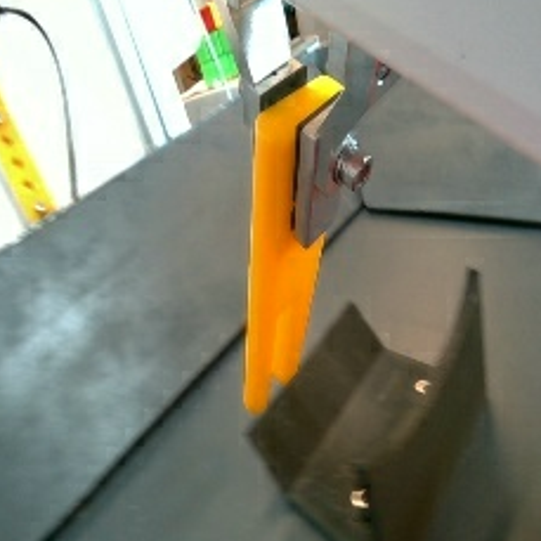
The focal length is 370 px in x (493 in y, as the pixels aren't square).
(1) What's the camera-distance offset of the surface at column 55, row 135 beyond the surface at column 55, row 388? Round it.
Solution: by 15 centimetres
(2) Say which is more distant from the camera: the surface at column 433, row 395 or the surface at column 324, row 10.
Solution: the surface at column 433, row 395
(3) Which one is deeper in the image, the surface at column 272, row 277 or the surface at column 452, row 159?
Solution: The surface at column 452, row 159 is further away.
(4) So how far away from us is the surface at column 287, row 513 in this picture? Round it.
Solution: About 24 centimetres from the camera.
(5) How far would I have to move to get from the surface at column 55, row 135 to the surface at column 324, row 10 in a straight line? Round it.
Solution: Close to 49 centimetres.
